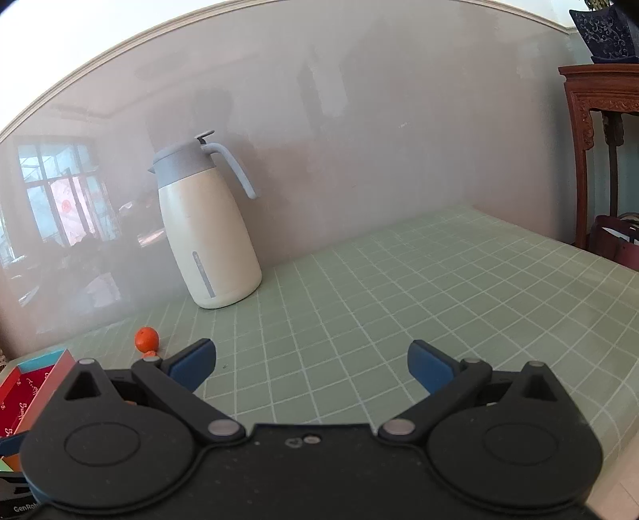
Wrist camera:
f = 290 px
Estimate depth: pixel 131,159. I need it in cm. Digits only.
46.5
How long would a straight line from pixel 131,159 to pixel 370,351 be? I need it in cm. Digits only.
53.3
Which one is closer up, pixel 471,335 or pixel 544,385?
pixel 544,385
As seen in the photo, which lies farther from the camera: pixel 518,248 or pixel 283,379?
pixel 518,248
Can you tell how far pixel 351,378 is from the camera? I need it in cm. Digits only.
25.7
